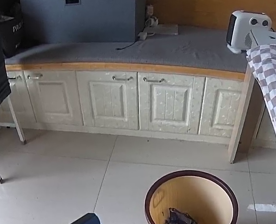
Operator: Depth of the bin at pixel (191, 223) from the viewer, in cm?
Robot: About 78.2 cm.
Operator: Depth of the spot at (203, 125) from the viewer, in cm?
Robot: About 150.9 cm.
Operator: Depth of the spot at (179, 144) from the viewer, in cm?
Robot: About 158.2 cm.
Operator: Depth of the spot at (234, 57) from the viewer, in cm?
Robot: About 135.2 cm.
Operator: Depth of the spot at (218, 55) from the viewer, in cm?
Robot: About 136.0 cm.
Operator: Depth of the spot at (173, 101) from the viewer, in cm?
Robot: About 145.4 cm.
